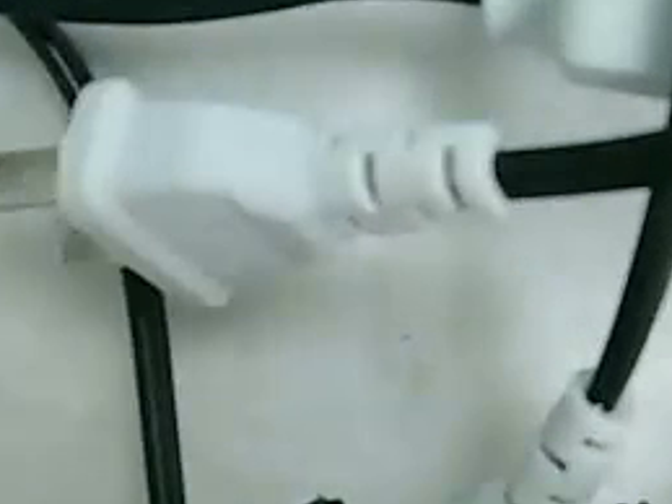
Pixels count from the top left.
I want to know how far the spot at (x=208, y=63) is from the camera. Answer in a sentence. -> In camera coordinates, the spot at (x=208, y=63) has a depth of 13.7 cm.
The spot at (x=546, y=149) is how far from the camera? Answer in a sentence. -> From the lens, the spot at (x=546, y=149) is about 10.7 cm away.
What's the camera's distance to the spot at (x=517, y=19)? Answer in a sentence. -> The spot at (x=517, y=19) lies at roughly 12.1 cm from the camera.
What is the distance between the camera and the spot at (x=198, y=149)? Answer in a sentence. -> The distance between the lens and the spot at (x=198, y=149) is 12.2 cm.
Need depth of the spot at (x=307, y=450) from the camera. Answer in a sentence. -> The photo places the spot at (x=307, y=450) at a depth of 14.2 cm.
